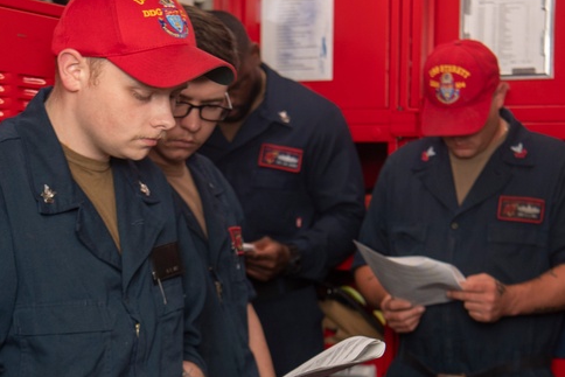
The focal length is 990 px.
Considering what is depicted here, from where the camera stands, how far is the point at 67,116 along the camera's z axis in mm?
2074

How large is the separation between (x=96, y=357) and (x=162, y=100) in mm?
540

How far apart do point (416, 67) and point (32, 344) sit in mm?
2231

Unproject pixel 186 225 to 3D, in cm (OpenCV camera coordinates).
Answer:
(-23, 9, 237)

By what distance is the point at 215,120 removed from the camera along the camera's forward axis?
8.59 feet

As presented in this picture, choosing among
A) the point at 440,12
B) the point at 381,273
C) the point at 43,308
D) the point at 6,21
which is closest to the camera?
the point at 43,308

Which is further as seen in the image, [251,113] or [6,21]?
[251,113]

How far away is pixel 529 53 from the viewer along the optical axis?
11.8ft

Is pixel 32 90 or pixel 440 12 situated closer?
pixel 32 90

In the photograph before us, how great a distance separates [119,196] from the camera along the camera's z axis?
211 centimetres

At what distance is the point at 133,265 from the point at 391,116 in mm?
1950

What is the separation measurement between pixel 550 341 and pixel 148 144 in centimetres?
174

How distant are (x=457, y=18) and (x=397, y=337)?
1216mm

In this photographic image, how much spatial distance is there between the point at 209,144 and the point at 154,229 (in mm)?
1424

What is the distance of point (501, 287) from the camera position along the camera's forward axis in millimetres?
3060

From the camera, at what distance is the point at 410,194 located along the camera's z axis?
3.39m

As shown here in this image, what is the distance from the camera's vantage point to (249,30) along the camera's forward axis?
4.05m

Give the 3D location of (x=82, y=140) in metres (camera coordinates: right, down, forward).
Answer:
(-0.41, -0.10, 2.08)

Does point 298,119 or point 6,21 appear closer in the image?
point 6,21

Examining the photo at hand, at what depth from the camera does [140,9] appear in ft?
6.64

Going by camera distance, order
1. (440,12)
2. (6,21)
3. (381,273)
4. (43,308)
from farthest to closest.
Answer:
1. (440,12)
2. (381,273)
3. (6,21)
4. (43,308)

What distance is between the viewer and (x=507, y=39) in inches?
142

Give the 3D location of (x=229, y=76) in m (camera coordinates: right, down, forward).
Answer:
(-0.12, -0.26, 2.33)
